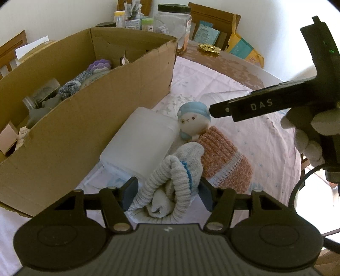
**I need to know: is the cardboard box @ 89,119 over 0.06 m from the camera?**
yes

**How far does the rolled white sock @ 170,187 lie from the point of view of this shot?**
0.120 m

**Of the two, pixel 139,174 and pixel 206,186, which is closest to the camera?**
pixel 206,186

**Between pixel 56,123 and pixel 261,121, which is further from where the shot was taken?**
pixel 261,121

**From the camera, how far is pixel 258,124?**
0.246 m

